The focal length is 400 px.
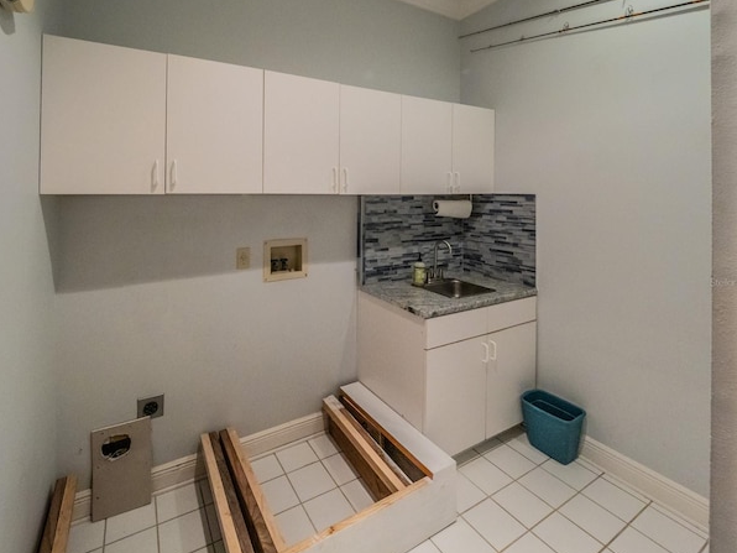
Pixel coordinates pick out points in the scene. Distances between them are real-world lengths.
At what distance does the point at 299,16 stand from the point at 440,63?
107cm

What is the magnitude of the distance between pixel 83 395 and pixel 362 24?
99.7 inches

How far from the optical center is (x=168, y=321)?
1.99 m

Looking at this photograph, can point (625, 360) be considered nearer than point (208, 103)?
No

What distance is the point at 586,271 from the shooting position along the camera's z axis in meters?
2.25

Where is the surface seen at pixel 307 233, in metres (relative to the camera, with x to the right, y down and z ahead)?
(-0.36, -0.25, 2.34)

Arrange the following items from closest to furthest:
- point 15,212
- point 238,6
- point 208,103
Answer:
point 15,212
point 208,103
point 238,6

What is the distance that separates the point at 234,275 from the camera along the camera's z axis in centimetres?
214

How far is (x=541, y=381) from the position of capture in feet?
8.34

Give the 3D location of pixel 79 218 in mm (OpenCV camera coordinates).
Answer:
(-1275, -256, 1736)

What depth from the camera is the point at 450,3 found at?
2.74 metres

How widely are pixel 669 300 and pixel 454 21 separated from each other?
2.30m

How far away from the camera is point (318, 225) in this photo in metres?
2.37

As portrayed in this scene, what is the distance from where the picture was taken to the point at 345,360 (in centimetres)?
259

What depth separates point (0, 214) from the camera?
42.5 inches

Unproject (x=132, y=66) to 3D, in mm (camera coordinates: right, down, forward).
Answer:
(-908, -809, 1527)

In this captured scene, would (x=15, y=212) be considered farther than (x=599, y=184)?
No

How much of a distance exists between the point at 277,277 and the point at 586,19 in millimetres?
2169

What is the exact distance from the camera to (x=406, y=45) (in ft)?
8.65

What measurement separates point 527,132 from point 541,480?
2.00m

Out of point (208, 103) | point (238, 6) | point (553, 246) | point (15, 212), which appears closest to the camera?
point (15, 212)

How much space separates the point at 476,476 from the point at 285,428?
1129 mm

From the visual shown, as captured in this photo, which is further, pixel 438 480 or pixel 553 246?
pixel 553 246
